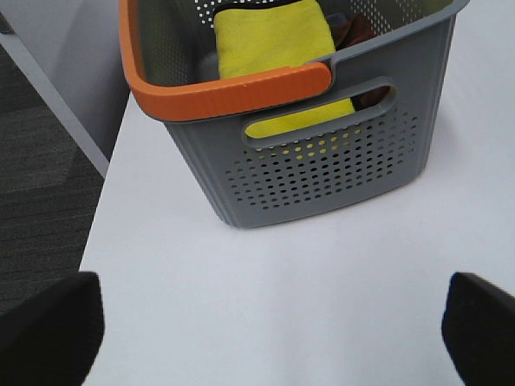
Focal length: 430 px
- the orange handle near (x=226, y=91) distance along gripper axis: 7 inches.
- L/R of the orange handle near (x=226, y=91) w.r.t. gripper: Left.
